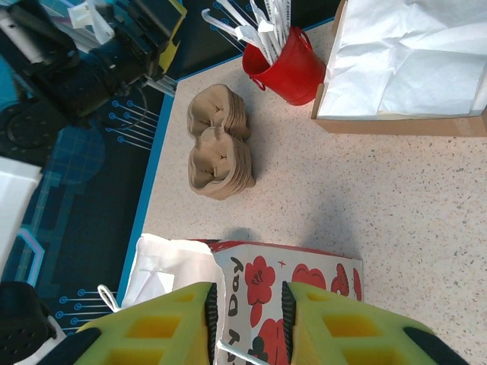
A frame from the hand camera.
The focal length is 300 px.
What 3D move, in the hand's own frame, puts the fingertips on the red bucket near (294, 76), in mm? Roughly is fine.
right by 76 millimeters / up by 19 millimeters / forward by 430 millimeters
